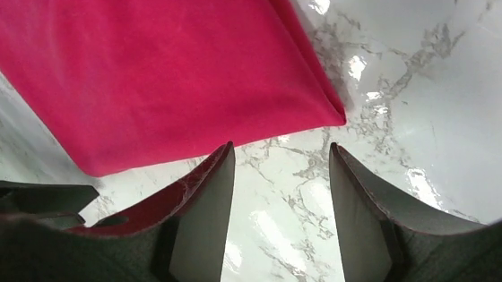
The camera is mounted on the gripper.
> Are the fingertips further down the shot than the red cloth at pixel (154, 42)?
yep
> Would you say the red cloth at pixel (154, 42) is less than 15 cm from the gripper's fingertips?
yep
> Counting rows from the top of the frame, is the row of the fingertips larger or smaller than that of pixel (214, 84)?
larger
